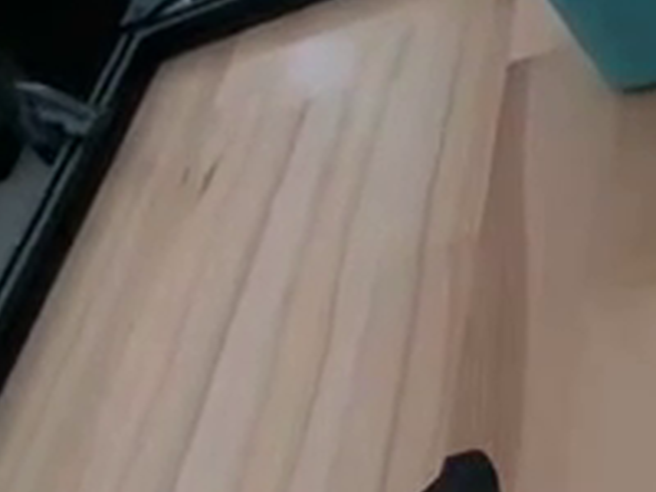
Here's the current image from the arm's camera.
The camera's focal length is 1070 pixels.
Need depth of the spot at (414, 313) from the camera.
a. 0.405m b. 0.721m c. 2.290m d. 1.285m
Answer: a
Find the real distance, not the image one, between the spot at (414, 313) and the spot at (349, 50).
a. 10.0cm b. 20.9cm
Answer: b
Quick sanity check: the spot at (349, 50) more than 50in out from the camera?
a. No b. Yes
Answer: a
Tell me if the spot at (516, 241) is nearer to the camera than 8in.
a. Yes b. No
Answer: b
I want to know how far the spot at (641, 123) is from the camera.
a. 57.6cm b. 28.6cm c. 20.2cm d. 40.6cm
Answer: d
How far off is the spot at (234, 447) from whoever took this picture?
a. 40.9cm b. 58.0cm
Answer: a
